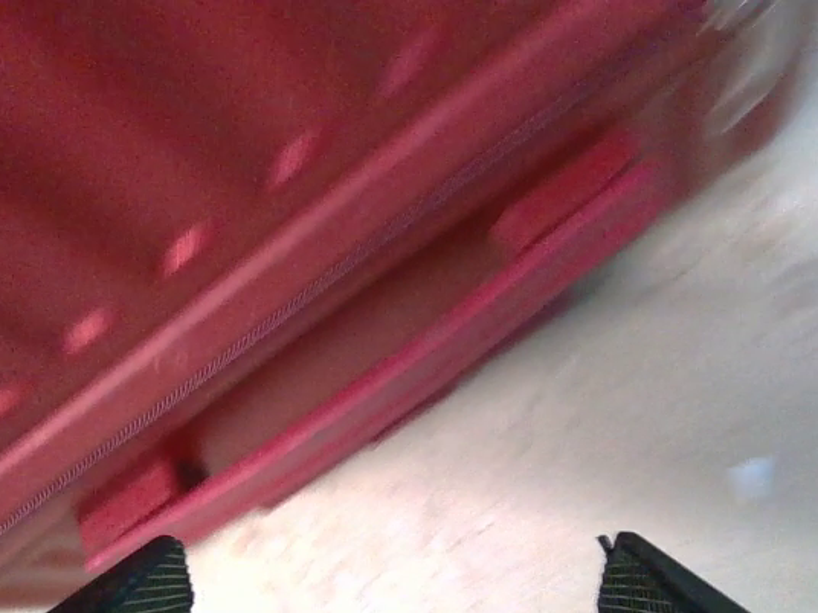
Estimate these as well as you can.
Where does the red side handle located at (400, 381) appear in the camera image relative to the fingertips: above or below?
above
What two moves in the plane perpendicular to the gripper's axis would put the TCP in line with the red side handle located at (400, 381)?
0.1 in right, then 0.8 in down
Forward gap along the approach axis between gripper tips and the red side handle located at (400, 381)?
about 3.8 in
